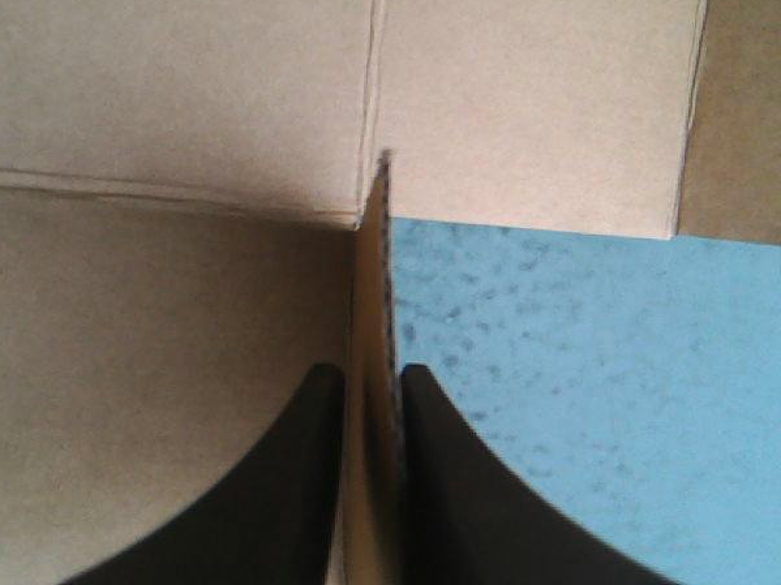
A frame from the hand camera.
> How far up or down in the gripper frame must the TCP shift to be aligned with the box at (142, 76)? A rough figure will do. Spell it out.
up two inches
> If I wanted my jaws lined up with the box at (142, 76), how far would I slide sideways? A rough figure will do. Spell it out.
left two inches
